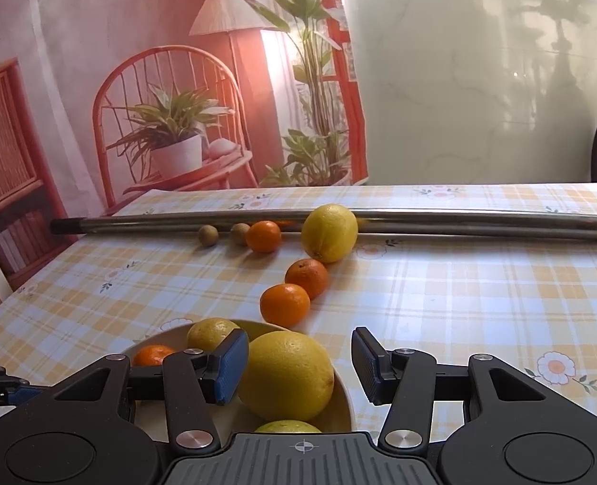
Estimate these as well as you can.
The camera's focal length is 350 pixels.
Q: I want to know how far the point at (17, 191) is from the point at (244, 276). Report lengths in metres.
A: 0.618 m
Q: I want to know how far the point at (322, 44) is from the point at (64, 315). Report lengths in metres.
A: 1.064 m
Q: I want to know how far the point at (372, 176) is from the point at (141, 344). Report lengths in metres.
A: 1.326 m
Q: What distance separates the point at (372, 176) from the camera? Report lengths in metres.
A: 1.455 m
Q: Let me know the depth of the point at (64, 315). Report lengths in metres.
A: 0.352 m
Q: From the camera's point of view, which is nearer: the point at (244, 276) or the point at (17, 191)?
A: the point at (244, 276)
